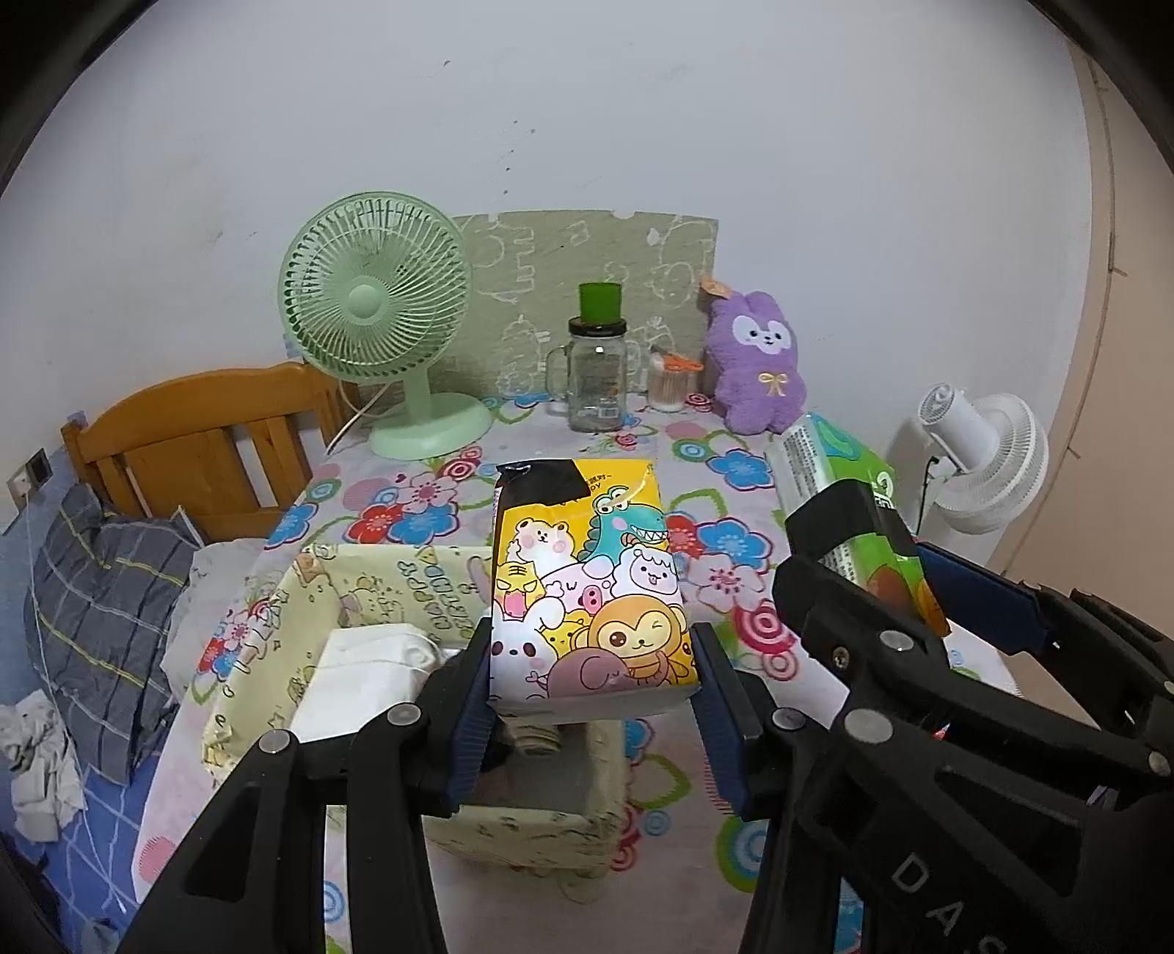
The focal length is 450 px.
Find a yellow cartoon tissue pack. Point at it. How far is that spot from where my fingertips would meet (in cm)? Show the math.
Where the fingertips would meet: pixel (590, 630), depth ≈ 13.1 cm
Yellow cartoon tissue pack: pixel (588, 617), depth ≈ 10.6 cm
Ahead = object depth − fingertip depth = 10.6 − 13.1 = -2.5 cm
Right of the fingertips ≈ 0.0 cm
Down from the fingertips ≈ -1.0 cm
Straight-line distance = √(ahead² + right² + down²) = √((-2.5)² + 0.0² + (-1.0)²) = 2.7 cm
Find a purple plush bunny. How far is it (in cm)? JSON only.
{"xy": [752, 343], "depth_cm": 55.3}
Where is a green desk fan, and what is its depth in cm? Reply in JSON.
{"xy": [376, 273], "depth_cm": 35.3}
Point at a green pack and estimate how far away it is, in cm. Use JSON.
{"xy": [817, 455], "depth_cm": 11.8}
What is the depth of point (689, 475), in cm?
49.6
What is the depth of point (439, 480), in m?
0.486
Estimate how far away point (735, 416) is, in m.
0.574
